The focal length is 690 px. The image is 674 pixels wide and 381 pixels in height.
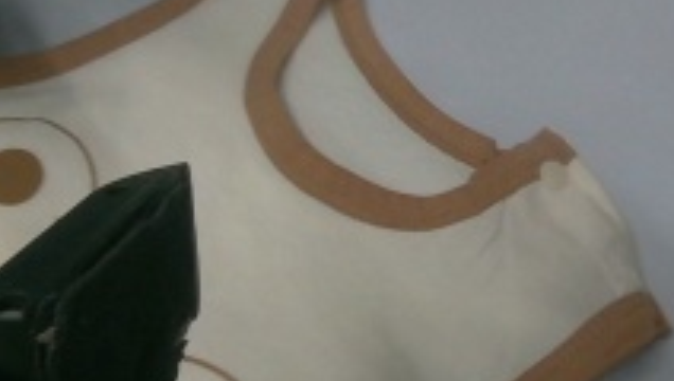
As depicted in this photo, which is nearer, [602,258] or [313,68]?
[602,258]

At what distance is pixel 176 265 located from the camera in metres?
0.088

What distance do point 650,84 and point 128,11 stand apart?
19.5cm

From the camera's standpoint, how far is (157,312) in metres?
0.083

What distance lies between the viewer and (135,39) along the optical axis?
0.865 feet

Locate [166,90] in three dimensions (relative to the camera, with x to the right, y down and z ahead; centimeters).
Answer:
(-5.8, -3.5, 24.6)

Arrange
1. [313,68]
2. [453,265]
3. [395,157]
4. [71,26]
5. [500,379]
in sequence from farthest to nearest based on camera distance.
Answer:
1. [71,26]
2. [313,68]
3. [395,157]
4. [453,265]
5. [500,379]

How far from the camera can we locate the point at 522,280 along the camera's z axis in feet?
0.606

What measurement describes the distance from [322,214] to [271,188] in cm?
1.9

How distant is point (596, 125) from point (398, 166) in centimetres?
6.4

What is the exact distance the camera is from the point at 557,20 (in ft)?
0.787

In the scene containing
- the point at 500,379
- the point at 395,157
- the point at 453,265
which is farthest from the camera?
the point at 395,157

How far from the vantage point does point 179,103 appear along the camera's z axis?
0.242m

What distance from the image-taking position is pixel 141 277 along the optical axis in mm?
79

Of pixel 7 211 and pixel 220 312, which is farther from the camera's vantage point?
pixel 7 211

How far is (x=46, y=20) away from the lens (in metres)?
0.279

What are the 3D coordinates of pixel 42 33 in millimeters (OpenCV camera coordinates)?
(-111, -60, 275)

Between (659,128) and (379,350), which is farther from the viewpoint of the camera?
(659,128)

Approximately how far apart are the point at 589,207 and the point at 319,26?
12.0cm

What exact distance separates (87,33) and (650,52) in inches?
8.12

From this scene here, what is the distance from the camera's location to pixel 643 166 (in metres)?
0.200

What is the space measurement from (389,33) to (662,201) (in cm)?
11.2

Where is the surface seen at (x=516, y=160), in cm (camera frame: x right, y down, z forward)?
(5.5, -0.9, 20.7)
